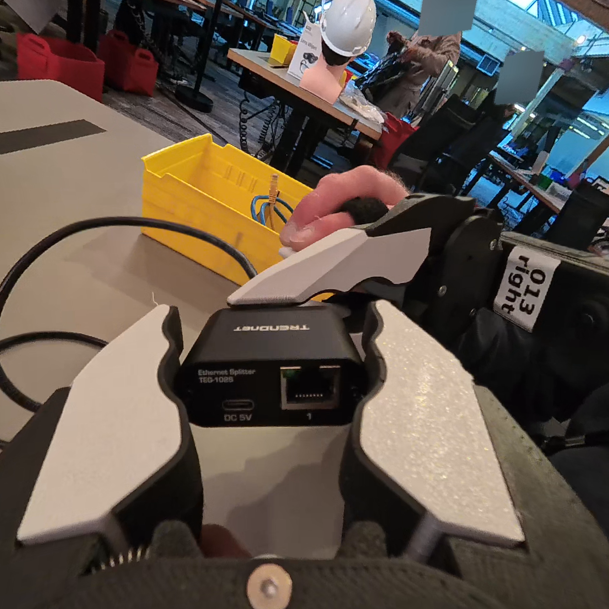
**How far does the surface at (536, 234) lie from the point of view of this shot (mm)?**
4100mm or so.

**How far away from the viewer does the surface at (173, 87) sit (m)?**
The surface at (173, 87) sits about 3.821m away.

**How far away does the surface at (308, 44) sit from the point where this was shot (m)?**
1.832m, roughly.

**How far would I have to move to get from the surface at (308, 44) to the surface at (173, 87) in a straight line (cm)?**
260.3cm

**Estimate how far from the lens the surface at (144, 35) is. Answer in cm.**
Roughly 318.8cm from the viewpoint.

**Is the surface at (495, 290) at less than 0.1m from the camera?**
no

